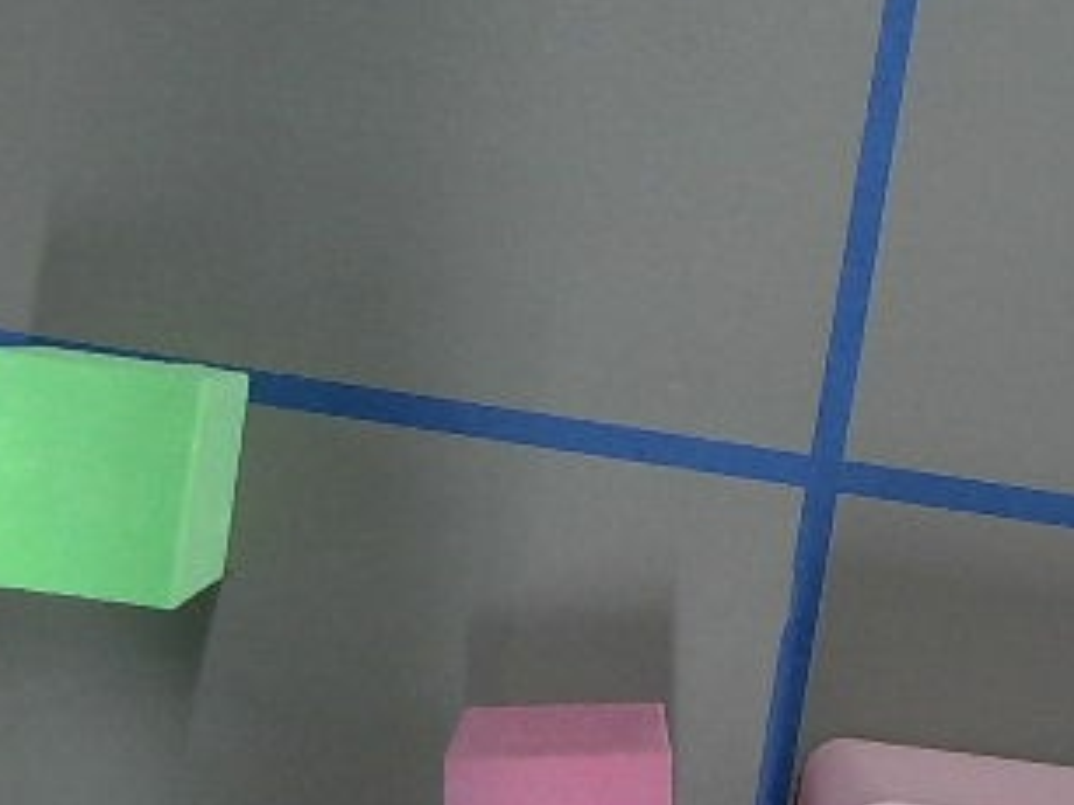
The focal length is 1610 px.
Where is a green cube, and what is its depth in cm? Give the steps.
Position in the image: (92, 481)
Edges: (78, 597), (109, 357)
Apparent size = √((109 - 78)² + (597 - 357)²) = 242 px
Physical size ≈ 6.2 cm
Depth = focal length × physical size / apparent size = 1610 × 6.2 / 242 = 41.2 cm
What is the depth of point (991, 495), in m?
0.49
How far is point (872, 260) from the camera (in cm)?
49.1
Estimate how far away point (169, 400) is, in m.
0.42
